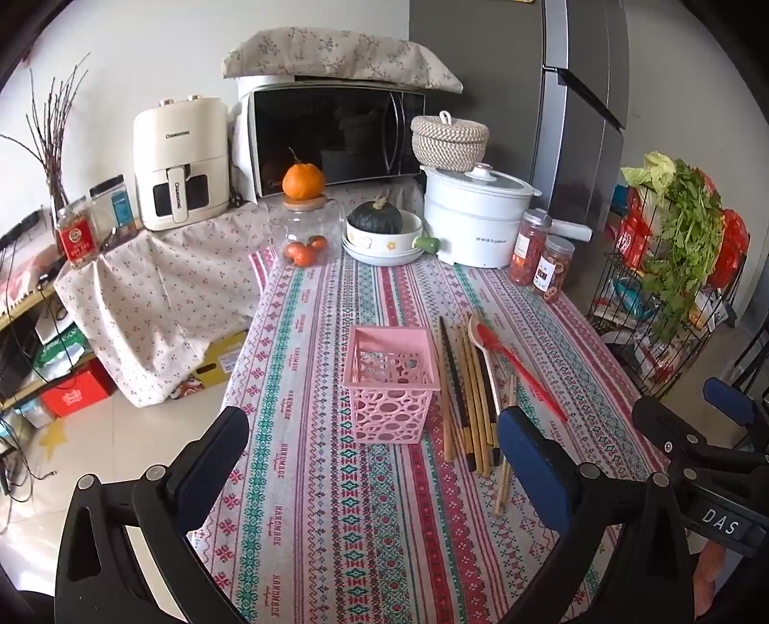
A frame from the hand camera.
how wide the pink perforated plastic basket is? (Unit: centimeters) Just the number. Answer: 7.7
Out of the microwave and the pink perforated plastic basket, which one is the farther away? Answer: microwave
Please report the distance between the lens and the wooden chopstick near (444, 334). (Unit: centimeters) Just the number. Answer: 43.0
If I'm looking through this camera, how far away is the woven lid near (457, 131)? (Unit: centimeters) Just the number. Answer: 46.8
